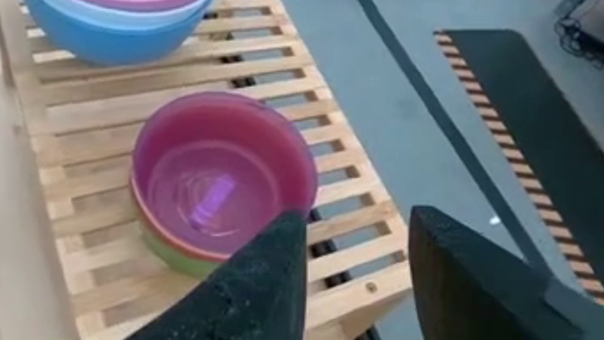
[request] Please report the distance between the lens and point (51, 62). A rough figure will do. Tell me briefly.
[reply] From the lens, point (51, 62) is about 0.4 m away.
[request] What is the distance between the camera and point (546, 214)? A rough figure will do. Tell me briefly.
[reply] Seen from the camera, point (546, 214) lies at a depth of 1.9 m.
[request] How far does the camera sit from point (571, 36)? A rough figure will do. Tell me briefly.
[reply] Point (571, 36) has a depth from the camera of 2.6 m.
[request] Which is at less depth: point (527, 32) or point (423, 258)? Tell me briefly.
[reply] Out of point (527, 32) and point (423, 258), closest to the camera is point (423, 258).
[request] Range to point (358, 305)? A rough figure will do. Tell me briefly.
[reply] Point (358, 305) lies at roughly 0.4 m from the camera.
